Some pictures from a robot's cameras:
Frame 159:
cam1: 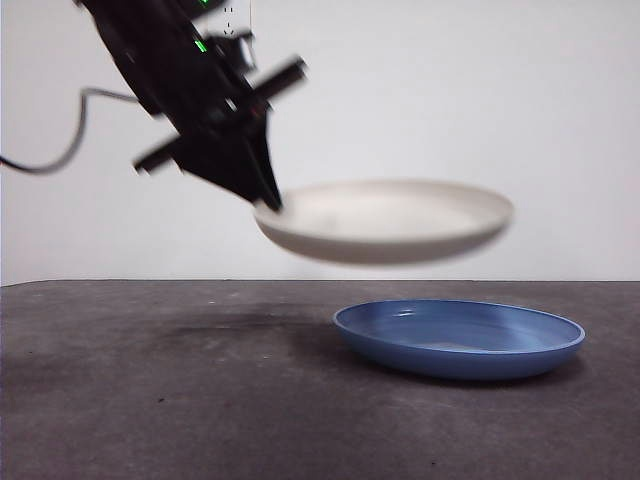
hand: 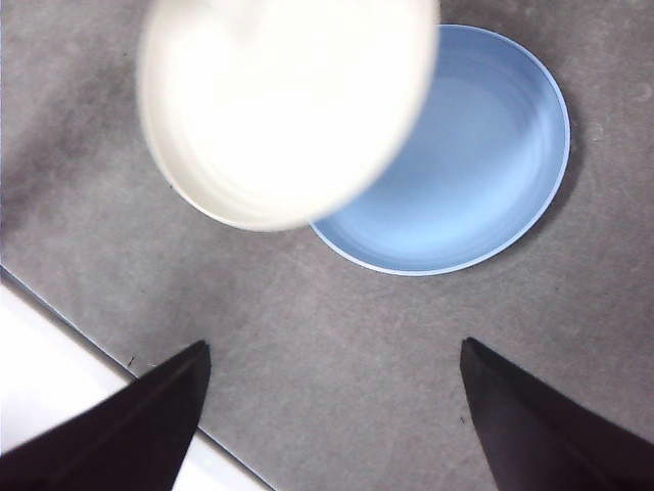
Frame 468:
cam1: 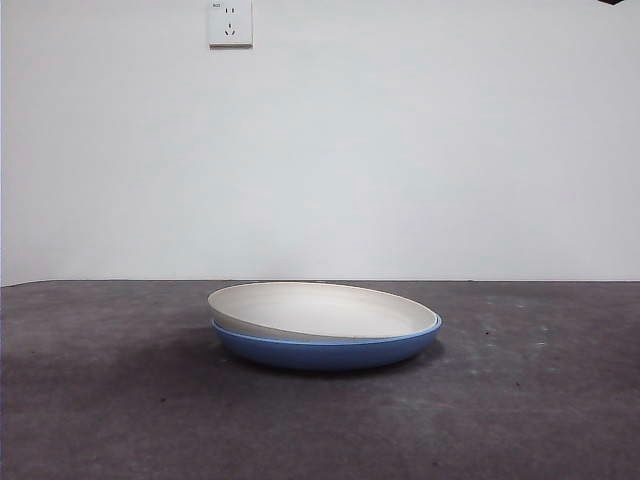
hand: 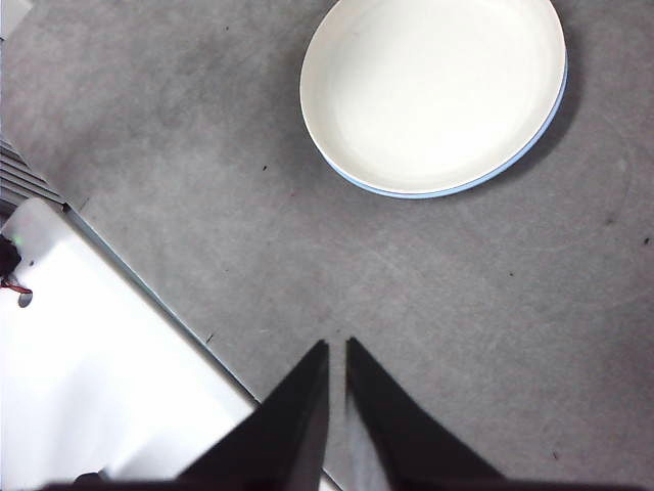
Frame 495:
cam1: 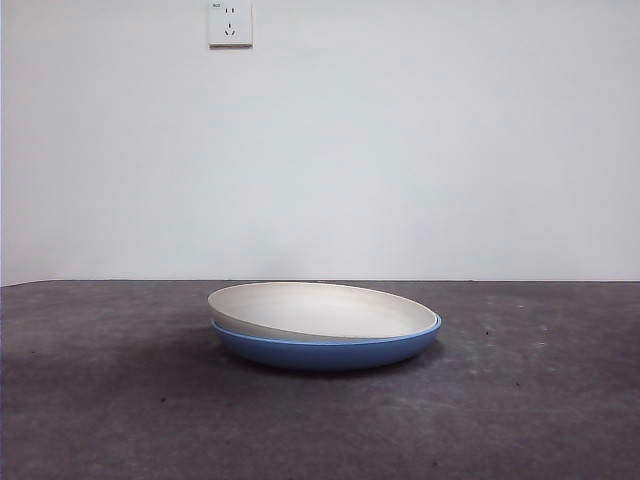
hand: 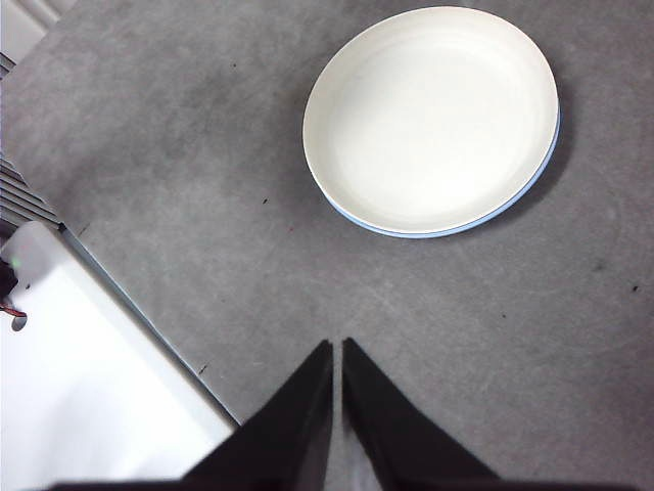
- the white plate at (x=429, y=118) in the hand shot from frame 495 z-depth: 394 mm
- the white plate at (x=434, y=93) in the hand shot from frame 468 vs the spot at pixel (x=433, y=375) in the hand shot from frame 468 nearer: the spot at pixel (x=433, y=375) in the hand shot from frame 468
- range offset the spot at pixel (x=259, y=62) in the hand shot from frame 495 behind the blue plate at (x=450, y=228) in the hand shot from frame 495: 152 mm
